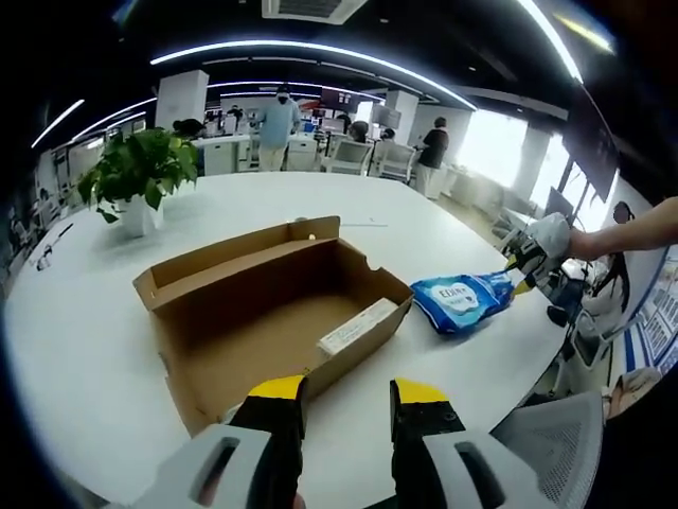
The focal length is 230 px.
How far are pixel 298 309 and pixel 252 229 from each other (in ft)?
0.935

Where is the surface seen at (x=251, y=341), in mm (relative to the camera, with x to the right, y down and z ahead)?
(-132, 90, 272)

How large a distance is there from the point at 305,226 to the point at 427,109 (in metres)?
5.903

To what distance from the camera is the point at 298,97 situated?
169.83 inches

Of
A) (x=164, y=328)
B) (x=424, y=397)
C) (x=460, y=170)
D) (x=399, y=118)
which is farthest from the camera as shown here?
(x=460, y=170)

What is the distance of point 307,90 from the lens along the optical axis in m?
4.228

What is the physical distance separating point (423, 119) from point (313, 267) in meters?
5.886

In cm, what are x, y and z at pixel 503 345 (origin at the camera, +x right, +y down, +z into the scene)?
(30.2, 13.6, 34.5)

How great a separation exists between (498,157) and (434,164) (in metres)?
1.889

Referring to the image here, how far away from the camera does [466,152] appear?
3777 millimetres

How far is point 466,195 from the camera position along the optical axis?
362.3cm

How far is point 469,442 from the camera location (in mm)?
49

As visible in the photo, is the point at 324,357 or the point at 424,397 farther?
the point at 324,357

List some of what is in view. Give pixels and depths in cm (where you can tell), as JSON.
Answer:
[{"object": "white card", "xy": [358, 326], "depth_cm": 25.3}, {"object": "brown shoe box", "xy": [265, 318], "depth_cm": 30.7}, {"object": "potted plant", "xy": [143, 170]}, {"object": "blue wipes pack", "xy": [458, 300], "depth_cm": 36.5}, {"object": "white round table", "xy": [85, 350]}]

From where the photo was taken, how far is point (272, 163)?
2.375m

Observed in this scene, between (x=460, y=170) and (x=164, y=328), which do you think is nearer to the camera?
(x=164, y=328)

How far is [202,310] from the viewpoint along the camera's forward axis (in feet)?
0.759

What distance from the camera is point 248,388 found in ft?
0.722
